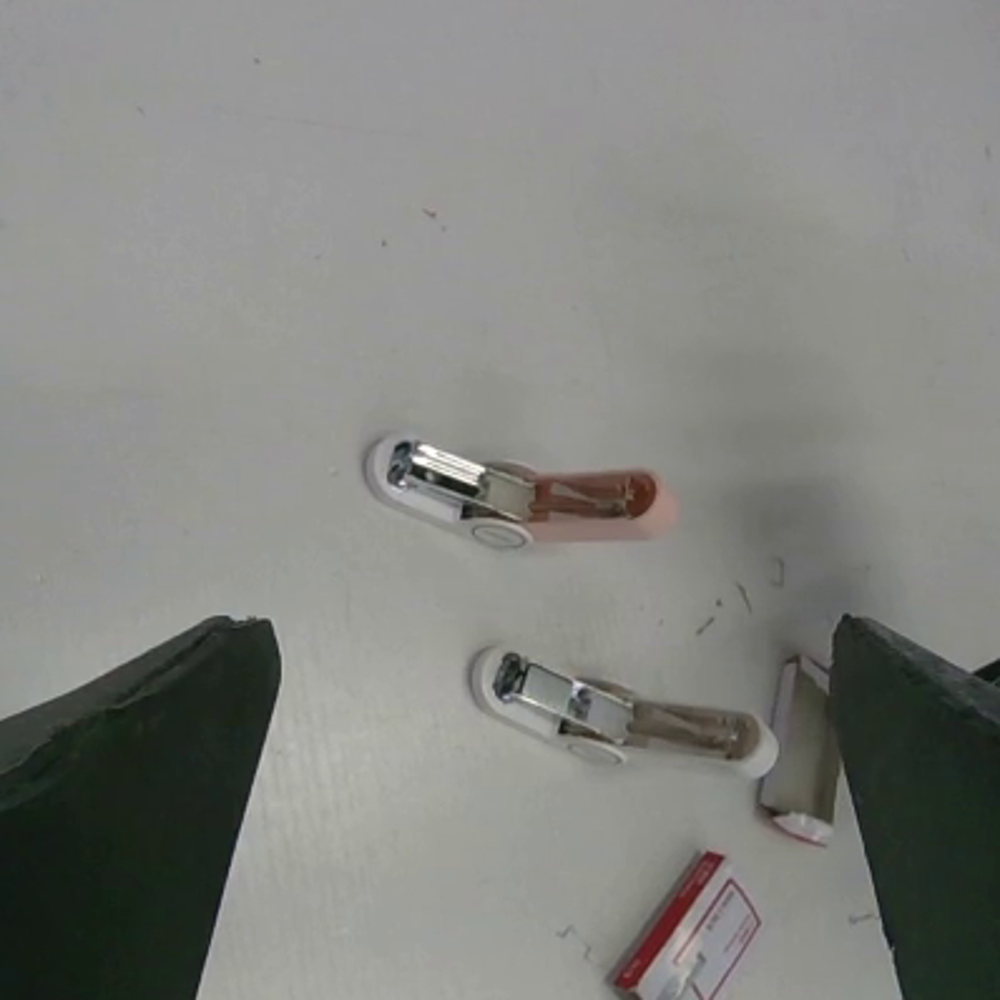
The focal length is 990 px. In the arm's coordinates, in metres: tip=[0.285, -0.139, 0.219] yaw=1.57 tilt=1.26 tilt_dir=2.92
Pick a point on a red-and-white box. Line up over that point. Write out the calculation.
Red-and-white box: at (674, 981)
Going straight down, the gripper lands at: (197, 734)
Offset right in the image ≈ 0.182 m
Offset up in the image ≈ -0.081 m
Image right, in the arm's axes = (cos(yaw), sin(yaw)) = (cos(1.57), sin(1.57)) = (0.001, 1.000)
Image up, in the arm's axes = (-sin(yaw), cos(yaw)) = (-1.000, 0.001)
Move = offset right * image right + offset up * image up = 0.182 * (0.001, 1.000) + (-0.081) * (-1.000, 0.001) = (0.081, 0.182) m
Target = tip + move = (0.285, -0.139) + (0.081, 0.182) = (0.366, 0.043) m
Length of the move = sqrt(0.081^2 + 0.182^2) = 0.199 m
Lined up before the move (within 0.02 m)? 0.199 >= 0.02, so no
